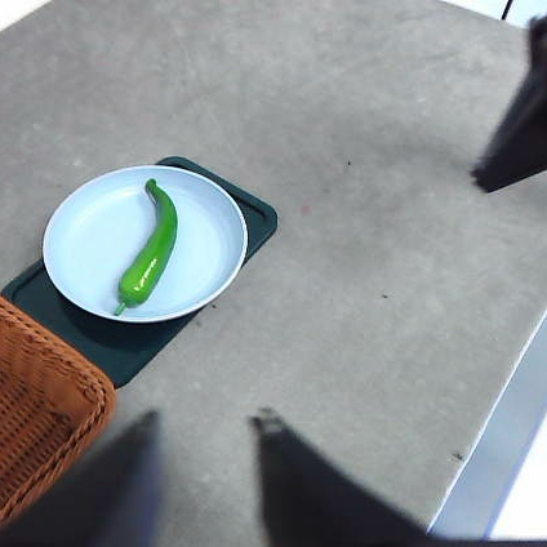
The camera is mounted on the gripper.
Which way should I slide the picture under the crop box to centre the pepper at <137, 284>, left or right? right
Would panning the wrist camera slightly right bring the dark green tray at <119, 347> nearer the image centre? no
